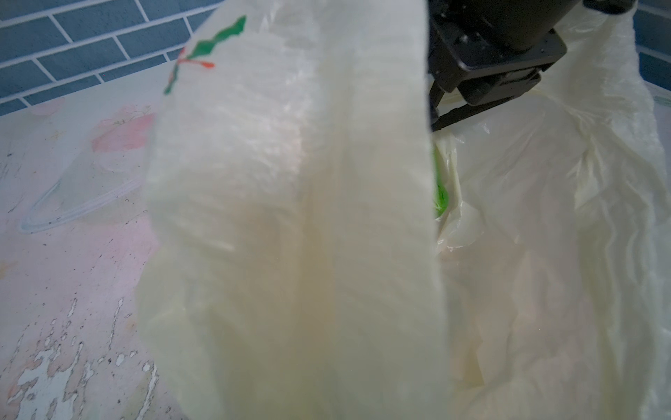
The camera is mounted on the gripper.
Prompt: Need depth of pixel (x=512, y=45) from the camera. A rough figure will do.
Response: 11cm

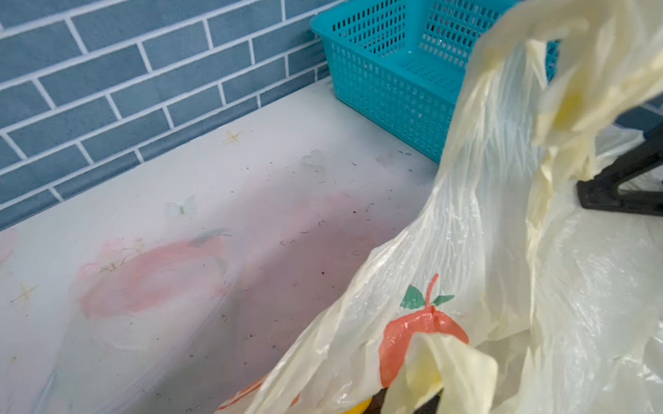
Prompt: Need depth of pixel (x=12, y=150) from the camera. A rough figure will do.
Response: 38cm

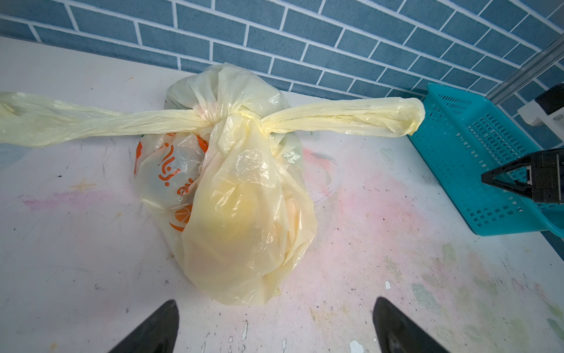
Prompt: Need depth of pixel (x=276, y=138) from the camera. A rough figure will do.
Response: 23cm

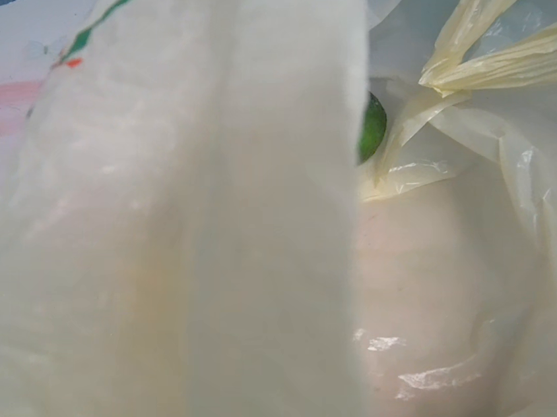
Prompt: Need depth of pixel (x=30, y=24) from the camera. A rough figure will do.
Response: 46cm

